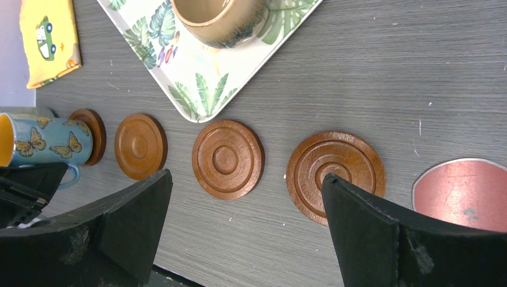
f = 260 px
- measured depth of the ringed wooden coaster at 333,152: 0.292 m
- claw tip to the pearly blue cup at 41,140 distance: 0.398 m
- axial distance tip to the glossy glazed tan cup at 224,22: 0.176 m
- TCP advance needed to reach the dark brown coaster at 140,139: 0.200 m
- the ringed wooden coaster at 333,152 left/right of gripper: right
- L/R offset from the gripper to the glossy glazed tan cup at 224,22: 0.022 m to the left
- the dark brown coaster at 140,139 L-R distance from jaws: 0.177 m to the left
